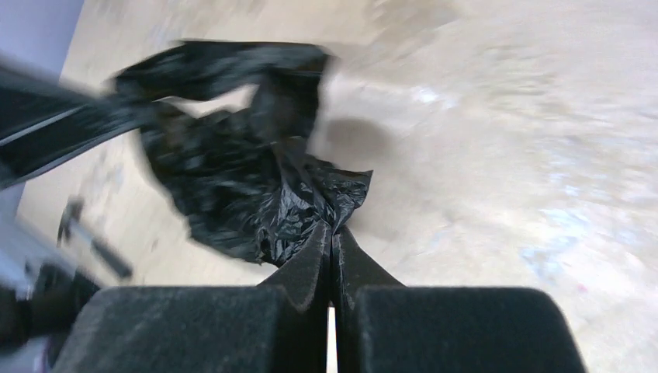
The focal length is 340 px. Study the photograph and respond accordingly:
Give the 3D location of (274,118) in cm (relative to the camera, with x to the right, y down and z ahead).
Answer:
(-4.5, -5.4, 24.9)

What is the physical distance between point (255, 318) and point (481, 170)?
0.290 m

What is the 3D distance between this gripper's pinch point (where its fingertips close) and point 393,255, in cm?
17.5

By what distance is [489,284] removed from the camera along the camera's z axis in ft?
0.908

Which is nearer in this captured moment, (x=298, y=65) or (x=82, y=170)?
(x=298, y=65)

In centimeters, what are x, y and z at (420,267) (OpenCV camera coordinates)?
(7.6, 6.8, 30.0)

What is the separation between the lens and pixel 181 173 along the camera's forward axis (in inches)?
9.62

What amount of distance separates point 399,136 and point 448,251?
0.115 meters

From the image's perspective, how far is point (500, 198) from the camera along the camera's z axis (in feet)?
0.918

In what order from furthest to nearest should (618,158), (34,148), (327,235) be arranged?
(618,158) → (34,148) → (327,235)

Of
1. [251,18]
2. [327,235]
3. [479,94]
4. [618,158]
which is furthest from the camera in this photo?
[251,18]

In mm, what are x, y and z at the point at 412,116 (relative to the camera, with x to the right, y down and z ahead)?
(73, -71, 318)

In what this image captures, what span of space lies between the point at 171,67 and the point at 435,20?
0.239 meters

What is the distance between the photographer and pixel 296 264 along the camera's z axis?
93 mm

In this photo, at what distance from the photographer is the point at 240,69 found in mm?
249

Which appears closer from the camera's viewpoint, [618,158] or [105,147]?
[618,158]

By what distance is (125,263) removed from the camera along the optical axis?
454 mm

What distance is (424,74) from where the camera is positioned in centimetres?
31.7

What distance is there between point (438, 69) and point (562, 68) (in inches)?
3.90

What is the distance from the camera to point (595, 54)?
0.864 feet

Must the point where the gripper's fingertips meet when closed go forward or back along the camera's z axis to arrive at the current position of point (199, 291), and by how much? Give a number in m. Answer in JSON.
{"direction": "back", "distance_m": 0.115}

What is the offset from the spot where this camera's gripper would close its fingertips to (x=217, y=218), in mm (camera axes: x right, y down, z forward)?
(-88, -5, 109)

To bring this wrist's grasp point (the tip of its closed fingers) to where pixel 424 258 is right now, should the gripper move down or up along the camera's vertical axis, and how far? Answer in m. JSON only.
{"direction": "down", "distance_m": 0.034}

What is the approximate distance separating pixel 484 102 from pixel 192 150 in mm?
243

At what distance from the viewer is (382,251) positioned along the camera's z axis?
31.6cm

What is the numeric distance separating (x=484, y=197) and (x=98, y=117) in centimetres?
29.0
